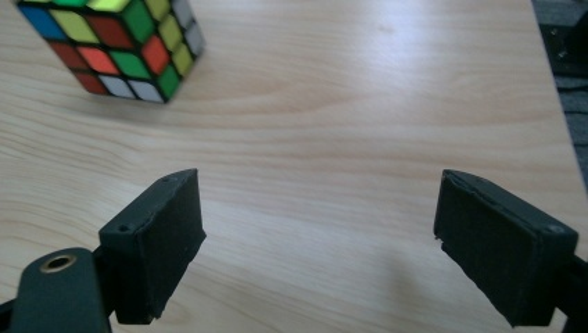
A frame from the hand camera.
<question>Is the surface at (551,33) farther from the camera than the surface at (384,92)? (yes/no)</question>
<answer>Yes</answer>
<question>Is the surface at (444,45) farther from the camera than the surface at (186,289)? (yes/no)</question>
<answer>Yes</answer>
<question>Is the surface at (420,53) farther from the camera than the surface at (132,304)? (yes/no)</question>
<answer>Yes</answer>
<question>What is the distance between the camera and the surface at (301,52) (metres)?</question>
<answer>Estimated at 0.200 meters.</answer>
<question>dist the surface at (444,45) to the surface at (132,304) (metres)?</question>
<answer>It's about 0.215 meters.</answer>
